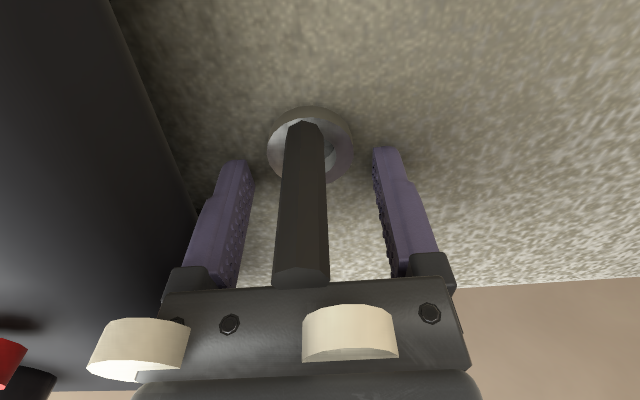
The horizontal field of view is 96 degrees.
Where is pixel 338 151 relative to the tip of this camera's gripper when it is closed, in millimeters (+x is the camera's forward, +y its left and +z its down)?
(-18, -11, -4)

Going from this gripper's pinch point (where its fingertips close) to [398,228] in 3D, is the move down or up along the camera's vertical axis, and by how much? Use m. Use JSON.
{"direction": "down", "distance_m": 0.024}

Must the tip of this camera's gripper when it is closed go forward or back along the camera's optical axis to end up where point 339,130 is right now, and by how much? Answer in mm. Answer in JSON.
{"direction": "back", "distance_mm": 24}

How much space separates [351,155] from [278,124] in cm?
3.0

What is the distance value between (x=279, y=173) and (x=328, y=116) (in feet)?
0.10

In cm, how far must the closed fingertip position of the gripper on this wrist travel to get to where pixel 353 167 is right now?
1.9

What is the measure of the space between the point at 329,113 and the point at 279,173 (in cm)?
3.2

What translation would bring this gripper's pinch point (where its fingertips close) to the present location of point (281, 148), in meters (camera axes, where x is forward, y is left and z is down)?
(-0.020, 0.010, -0.005)

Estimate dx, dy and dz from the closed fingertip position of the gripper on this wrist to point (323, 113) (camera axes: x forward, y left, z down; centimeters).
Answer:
(-2.5, -0.5, -1.7)

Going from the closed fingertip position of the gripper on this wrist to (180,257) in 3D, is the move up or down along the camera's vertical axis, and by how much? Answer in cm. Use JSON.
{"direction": "down", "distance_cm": 3.6}

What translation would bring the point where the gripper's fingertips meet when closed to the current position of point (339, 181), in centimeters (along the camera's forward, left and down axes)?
(0.7, -1.3, 0.6)

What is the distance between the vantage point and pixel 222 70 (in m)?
0.10

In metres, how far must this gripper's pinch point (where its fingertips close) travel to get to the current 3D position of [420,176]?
0.05

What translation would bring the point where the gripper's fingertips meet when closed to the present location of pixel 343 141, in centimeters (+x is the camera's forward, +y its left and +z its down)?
(-2.1, -1.3, -0.7)

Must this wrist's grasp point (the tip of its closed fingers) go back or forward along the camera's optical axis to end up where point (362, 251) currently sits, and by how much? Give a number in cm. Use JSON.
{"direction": "forward", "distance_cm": 5.1}

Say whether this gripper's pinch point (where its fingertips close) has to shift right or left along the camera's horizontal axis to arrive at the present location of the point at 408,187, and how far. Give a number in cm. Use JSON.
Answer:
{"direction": "right", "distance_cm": 3.5}

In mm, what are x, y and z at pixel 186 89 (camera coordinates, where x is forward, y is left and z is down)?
(102, 47, -39)

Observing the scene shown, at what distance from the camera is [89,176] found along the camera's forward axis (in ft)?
0.21

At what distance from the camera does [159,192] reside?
9.2 cm

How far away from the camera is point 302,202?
76 millimetres
